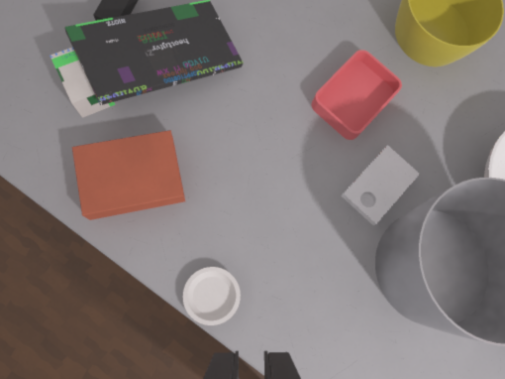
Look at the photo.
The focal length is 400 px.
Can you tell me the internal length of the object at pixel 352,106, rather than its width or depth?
83 mm.
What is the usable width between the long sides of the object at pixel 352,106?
59 mm.
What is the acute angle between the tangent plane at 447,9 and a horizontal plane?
2°.
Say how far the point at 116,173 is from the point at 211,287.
144 mm.
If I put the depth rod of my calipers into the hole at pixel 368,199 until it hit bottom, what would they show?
7 mm.
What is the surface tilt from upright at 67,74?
90°.
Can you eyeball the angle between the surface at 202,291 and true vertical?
90°.
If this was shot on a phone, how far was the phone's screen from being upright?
74°.
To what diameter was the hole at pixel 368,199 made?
17 mm.
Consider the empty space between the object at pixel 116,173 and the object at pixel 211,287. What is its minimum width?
71 mm.
